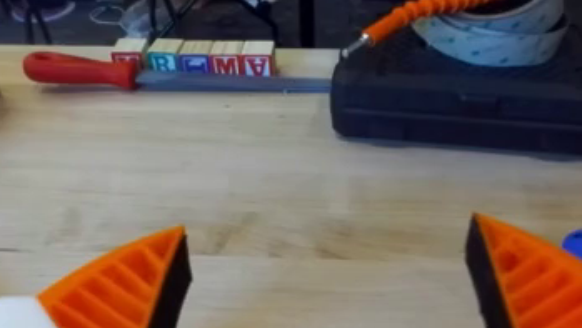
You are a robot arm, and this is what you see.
point [439, 147] observed depth (centimeters)	50
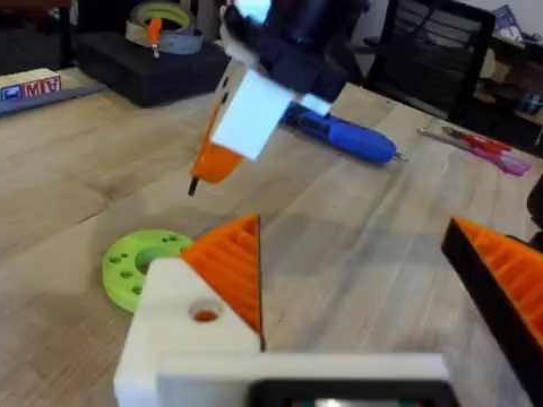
point [2, 331] observed depth (centimeters)	29
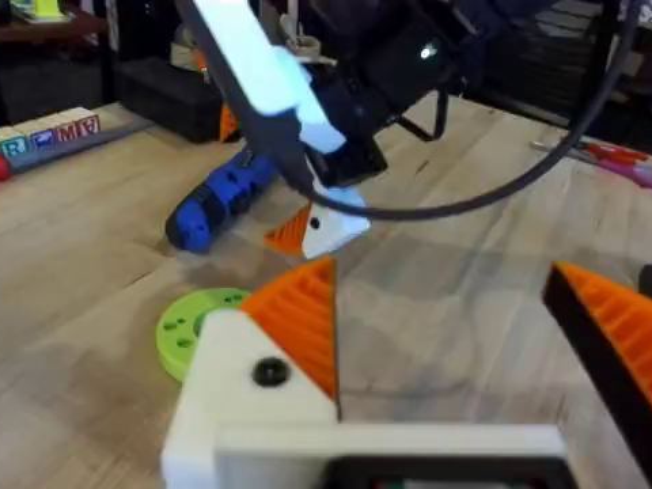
point [132, 374] observed depth (centimeters)	34
